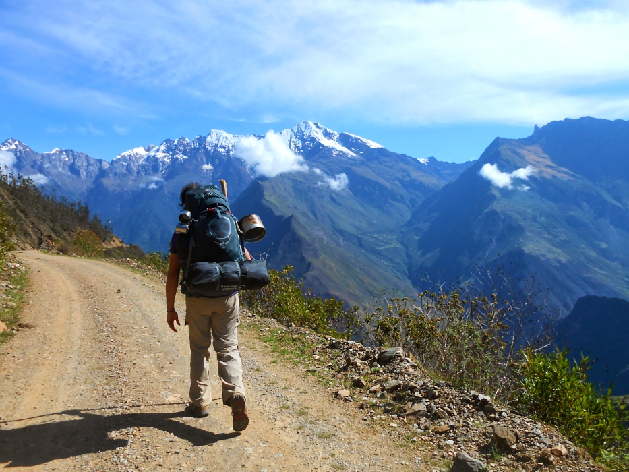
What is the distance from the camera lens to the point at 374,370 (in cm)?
702

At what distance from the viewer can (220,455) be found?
4.39 m

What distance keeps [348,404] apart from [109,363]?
4.27 metres

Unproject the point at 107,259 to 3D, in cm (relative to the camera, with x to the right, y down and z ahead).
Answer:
(-1194, 135, 2300)

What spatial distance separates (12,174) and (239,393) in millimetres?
57014

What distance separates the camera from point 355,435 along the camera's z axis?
201 inches

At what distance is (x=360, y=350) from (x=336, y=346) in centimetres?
59

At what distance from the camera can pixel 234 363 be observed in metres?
4.95

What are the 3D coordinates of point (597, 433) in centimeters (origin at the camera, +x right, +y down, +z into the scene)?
(365, 255, 524)

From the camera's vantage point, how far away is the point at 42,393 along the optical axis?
574 centimetres

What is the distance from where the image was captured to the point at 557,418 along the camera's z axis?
5.43m

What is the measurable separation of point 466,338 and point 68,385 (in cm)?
657

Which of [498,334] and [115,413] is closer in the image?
[115,413]

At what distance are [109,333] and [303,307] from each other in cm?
556

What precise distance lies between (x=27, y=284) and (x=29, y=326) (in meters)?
4.78

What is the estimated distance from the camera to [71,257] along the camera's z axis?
2227 cm

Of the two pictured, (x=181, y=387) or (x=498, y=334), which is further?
(x=498, y=334)

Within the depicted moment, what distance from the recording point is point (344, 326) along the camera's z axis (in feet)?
46.8

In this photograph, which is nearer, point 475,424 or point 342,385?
point 475,424

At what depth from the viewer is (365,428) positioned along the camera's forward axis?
5.31m

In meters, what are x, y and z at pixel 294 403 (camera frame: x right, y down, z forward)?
(-0.29, 2.47, 5.92)

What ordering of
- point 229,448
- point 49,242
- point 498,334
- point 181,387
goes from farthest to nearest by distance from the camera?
point 49,242 → point 498,334 → point 181,387 → point 229,448

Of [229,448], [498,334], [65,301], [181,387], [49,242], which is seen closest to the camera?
[229,448]
